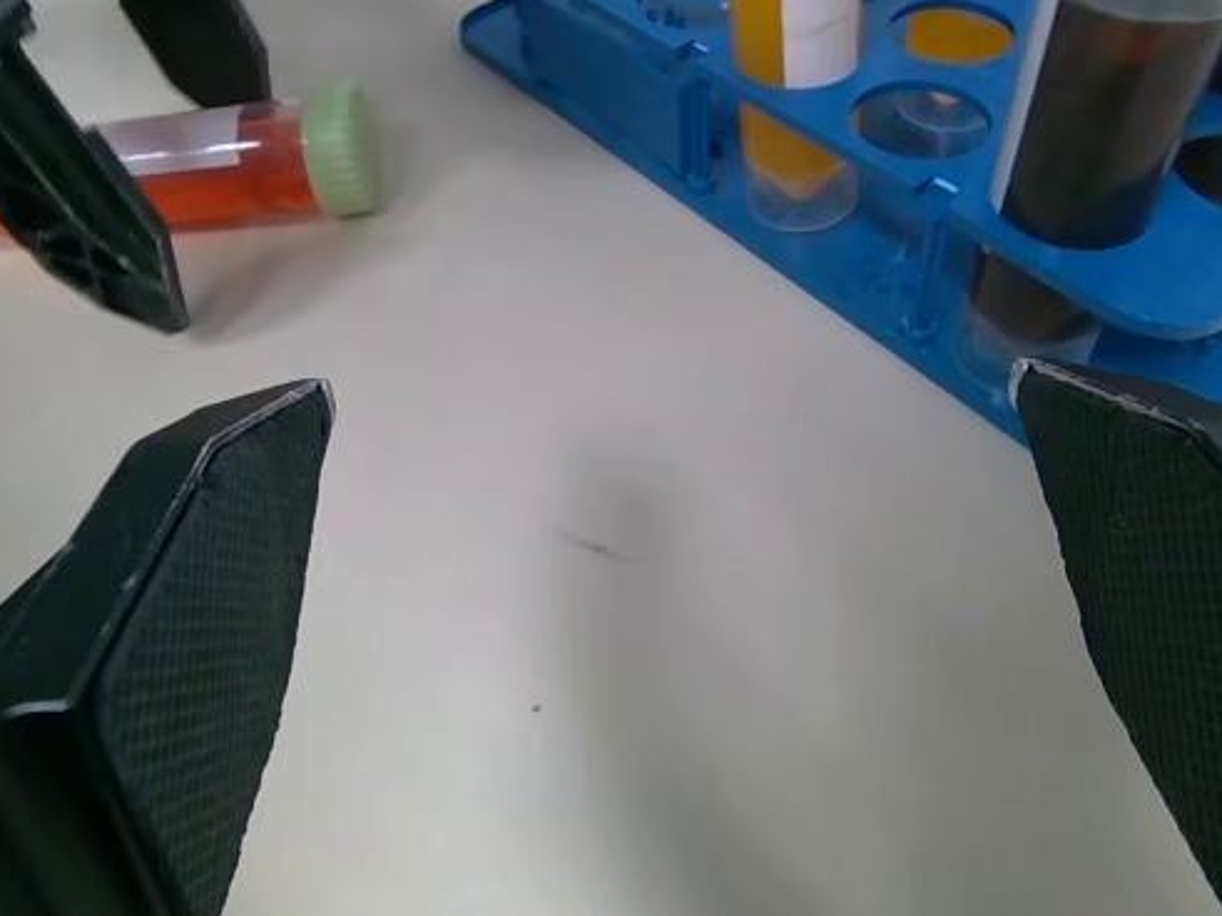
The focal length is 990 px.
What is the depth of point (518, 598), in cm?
18.7
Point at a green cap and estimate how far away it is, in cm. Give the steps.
Location: (342, 160)
Endpoints: (330, 86), (348, 215)
Apparent size = sqrt((348 - 330)^2 + (215 - 86)^2) = 130 px
Real size: about 3.4 cm
Distance from the camera = focal length * real size / apparent size = 990 * 3.4 / 130 = 25.9 cm
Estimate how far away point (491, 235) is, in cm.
26.6
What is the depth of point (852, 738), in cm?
16.2
